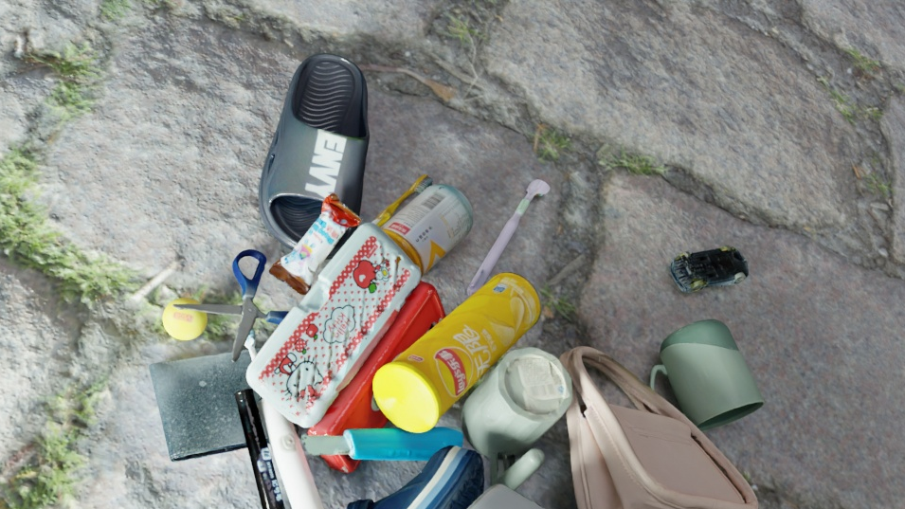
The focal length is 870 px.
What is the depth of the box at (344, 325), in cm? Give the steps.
Edges: (398, 246), (276, 409)
Physical span across the line of sight ≈ 19.1 cm
Span in pixels = √((398 − 276)² + (409 − 246)²) = 204 px
Distance = focal length × physical span ÷ span in pixels = 870 × 19.1 ÷ 204 = 81.5 cm
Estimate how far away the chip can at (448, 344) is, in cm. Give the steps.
Edges: (386, 418), (525, 279)
Physical span across the line of sight ≈ 19.3 cm
Span in pixels = √((525 − 386)² + (418 − 279)²) = 197 px
Distance = focal length × physical span ÷ span in pixels = 870 × 19.3 ÷ 197 = 85.2 cm
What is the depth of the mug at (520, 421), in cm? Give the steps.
Edges: (551, 353), (488, 484)
Physical span across the line of sight ≈ 14.1 cm
Span in pixels = √((551 − 488)² + (484 − 353)²) = 145 px
Distance = focal length × physical span ÷ span in pixels = 870 × 14.1 ÷ 145 = 84.6 cm
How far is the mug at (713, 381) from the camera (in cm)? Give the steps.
Edges: (675, 330), (723, 425)
Physical span across the line of sight ≈ 11.7 cm
Span in pixels = √((723 − 675)² + (425 − 330)²) = 106 px
Distance = focal length × physical span ÷ span in pixels = 870 × 11.7 ÷ 106 = 96.0 cm
